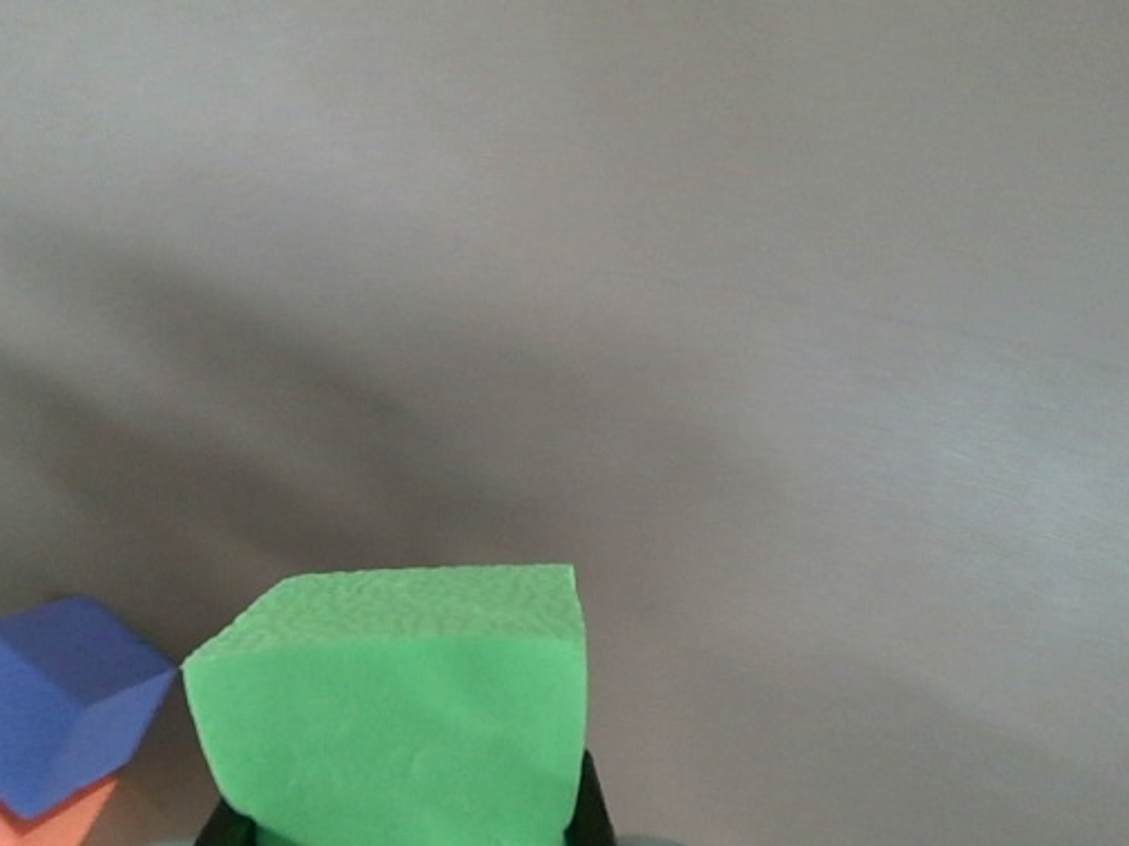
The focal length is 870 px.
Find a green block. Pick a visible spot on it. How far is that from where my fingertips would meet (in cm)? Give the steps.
Where the fingertips would meet: at (419, 789), depth: about 16.4 cm
Green block: at (389, 717), depth: about 12.7 cm
Ahead = object depth - fingertip depth = 12.7 - 16.4 = -3.7 cm
Right of the fingertips: about -0.2 cm
Down from the fingertips: about -2.4 cm
Total distance = sqrt(ahead^2 + right^2 + down^2) = sqrt((-3.7)^2 + (-0.2)^2 + (-2.4)^2) = 4.4 cm
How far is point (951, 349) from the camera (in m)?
0.29
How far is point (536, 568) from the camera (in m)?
0.17
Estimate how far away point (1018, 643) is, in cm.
29.5
